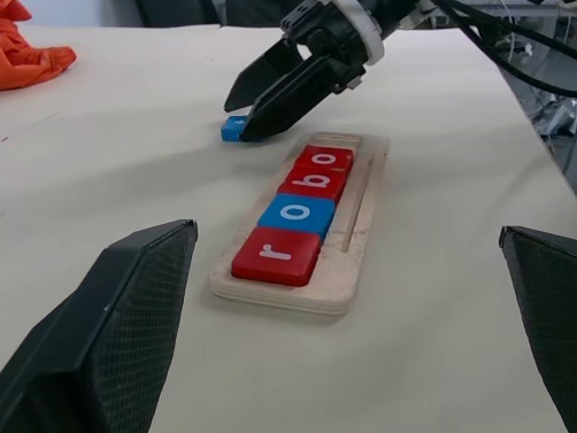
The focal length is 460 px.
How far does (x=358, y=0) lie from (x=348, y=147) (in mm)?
92

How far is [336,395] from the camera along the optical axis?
13.9 centimetres

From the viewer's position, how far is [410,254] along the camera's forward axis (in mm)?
200

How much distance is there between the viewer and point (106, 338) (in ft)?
0.21

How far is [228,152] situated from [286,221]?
11.0 centimetres

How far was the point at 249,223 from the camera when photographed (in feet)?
0.70

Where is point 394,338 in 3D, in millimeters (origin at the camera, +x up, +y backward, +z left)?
(-43, -159, -38)

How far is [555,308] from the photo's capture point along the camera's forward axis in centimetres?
7.8

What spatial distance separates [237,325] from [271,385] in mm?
31

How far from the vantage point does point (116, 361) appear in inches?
2.57

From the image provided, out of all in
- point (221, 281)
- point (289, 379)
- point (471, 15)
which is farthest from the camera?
point (471, 15)

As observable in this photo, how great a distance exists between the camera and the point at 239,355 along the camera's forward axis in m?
0.16

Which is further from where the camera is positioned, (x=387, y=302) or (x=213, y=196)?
(x=213, y=196)

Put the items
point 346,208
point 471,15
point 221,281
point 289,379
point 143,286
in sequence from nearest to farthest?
point 143,286 → point 289,379 → point 221,281 → point 346,208 → point 471,15

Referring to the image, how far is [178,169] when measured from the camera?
11.06 inches

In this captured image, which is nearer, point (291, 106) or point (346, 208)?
point (346, 208)

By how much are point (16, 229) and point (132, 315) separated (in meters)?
0.20

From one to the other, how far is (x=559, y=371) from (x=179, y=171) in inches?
9.40

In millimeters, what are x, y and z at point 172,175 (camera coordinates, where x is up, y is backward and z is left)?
(25, -275, 69)

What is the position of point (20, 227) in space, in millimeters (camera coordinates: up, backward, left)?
(-6, -232, 134)

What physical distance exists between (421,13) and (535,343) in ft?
0.89

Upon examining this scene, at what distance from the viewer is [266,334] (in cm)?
16.4

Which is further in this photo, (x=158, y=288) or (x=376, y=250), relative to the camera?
(x=376, y=250)
